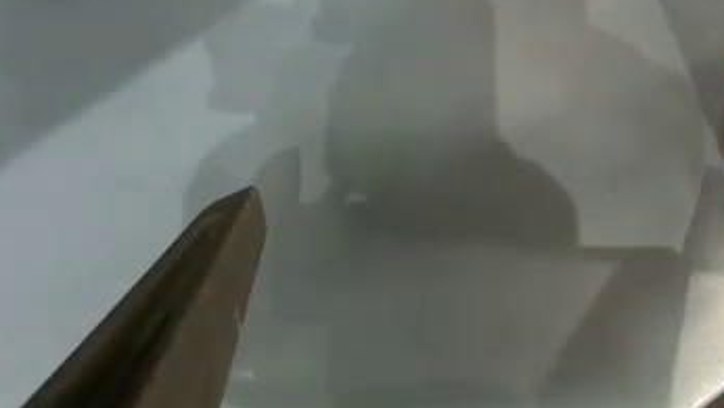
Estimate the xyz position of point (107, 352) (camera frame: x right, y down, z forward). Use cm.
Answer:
(-3.1, 1.9, 9.1)

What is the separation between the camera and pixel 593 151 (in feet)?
0.509

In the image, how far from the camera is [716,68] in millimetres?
154

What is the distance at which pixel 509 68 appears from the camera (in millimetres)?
163

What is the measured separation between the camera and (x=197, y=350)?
0.101 meters

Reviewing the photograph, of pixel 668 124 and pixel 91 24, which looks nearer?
pixel 668 124

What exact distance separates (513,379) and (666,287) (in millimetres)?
41

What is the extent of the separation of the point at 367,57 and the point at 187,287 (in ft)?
0.280

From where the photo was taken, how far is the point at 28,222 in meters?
0.174

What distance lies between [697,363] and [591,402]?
0.026m

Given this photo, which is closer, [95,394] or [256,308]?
[95,394]

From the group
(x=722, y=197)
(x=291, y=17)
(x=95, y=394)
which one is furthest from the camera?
(x=291, y=17)

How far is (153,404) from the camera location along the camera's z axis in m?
0.088

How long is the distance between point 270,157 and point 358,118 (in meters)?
0.022

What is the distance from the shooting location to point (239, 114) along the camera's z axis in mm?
171

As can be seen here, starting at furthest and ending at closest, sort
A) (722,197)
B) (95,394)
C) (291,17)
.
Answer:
(291,17)
(722,197)
(95,394)

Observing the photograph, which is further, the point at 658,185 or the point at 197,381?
the point at 658,185

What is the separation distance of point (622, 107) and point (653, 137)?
1.0cm

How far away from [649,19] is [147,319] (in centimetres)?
13.0

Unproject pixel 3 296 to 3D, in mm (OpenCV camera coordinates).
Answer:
(-80, 21, 171)

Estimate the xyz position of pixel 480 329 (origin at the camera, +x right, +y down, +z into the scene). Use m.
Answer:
(0.027, 0.028, 0.152)

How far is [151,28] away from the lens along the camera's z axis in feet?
0.586

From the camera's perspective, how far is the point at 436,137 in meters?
0.162
